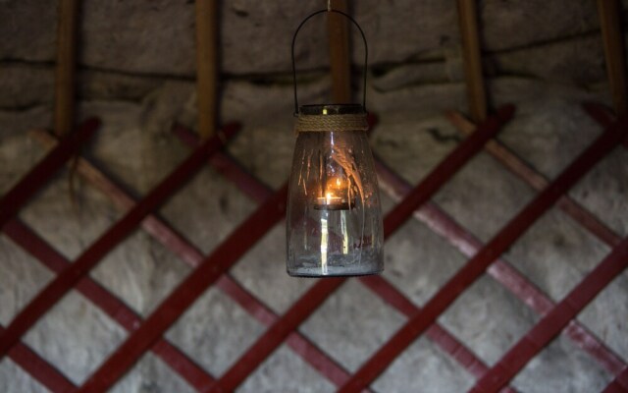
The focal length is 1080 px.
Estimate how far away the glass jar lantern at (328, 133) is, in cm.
151.7
